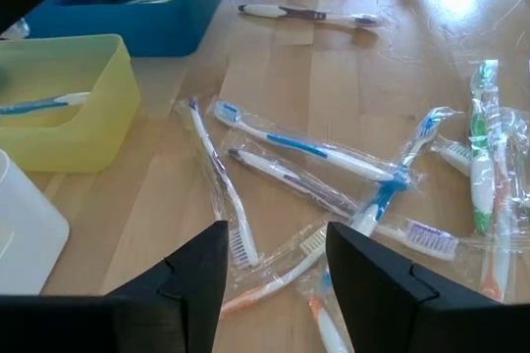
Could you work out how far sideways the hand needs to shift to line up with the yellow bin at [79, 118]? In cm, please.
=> Left by 14.1 centimeters.
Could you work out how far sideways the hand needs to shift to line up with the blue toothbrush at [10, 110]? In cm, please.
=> Left by 23.7 centimeters.
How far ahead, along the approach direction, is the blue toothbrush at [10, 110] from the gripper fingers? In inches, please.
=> 8.2 inches.
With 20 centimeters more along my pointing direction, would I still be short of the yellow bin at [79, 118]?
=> No.
